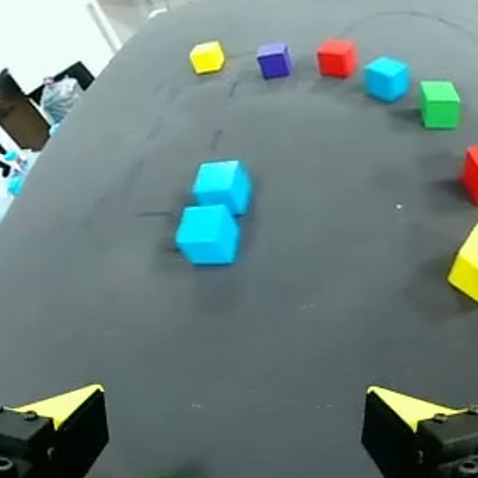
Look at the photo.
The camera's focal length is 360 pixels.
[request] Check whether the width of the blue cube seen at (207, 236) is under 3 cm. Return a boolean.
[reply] False
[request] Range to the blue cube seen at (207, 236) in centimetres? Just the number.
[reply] 23
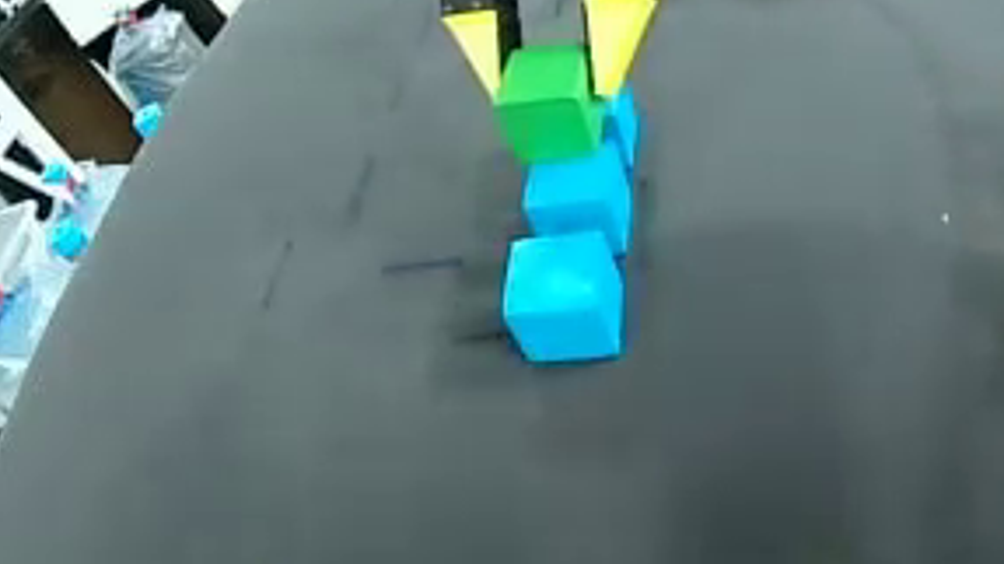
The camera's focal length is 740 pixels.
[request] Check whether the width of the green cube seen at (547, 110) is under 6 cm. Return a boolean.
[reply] True
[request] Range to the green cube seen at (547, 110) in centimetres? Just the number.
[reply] 24
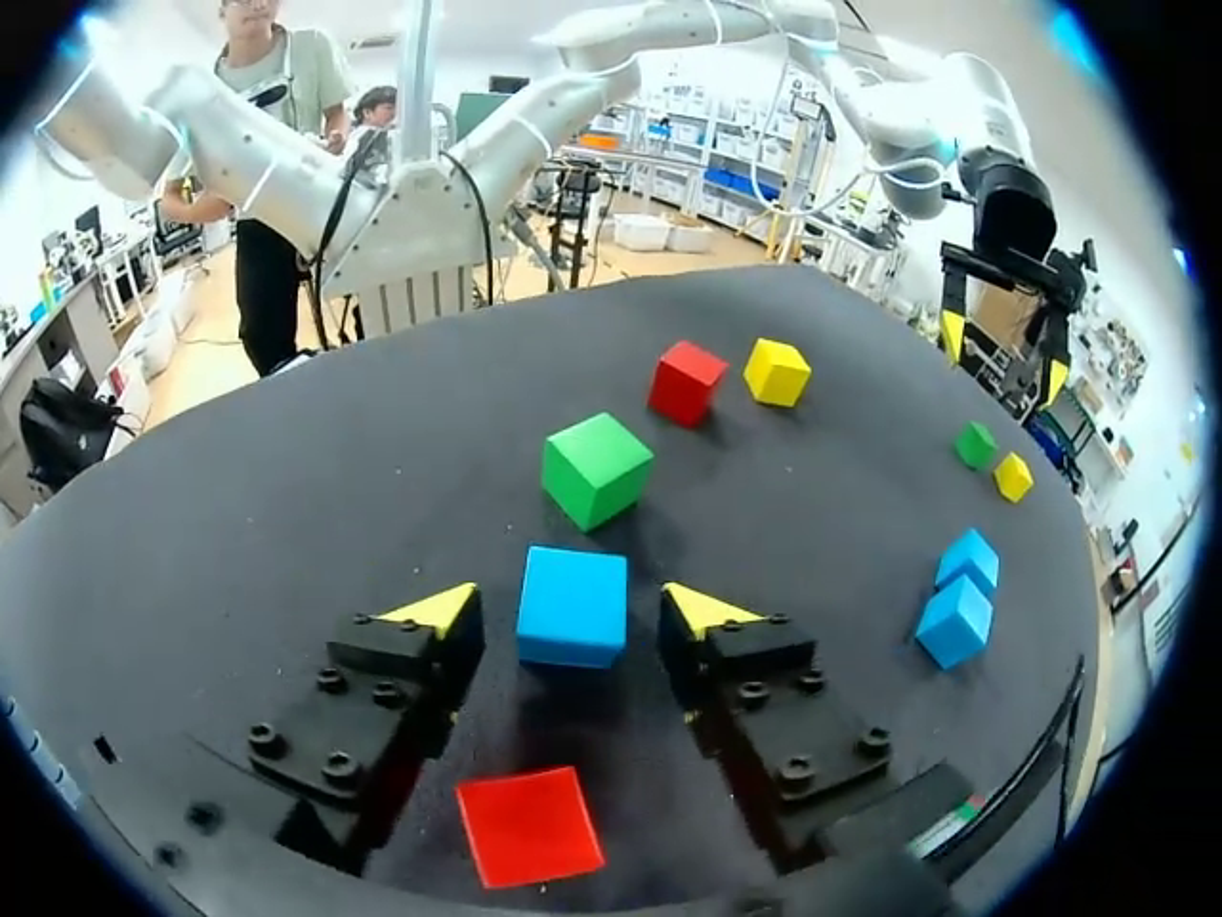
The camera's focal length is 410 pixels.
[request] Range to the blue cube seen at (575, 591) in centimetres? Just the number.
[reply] 11
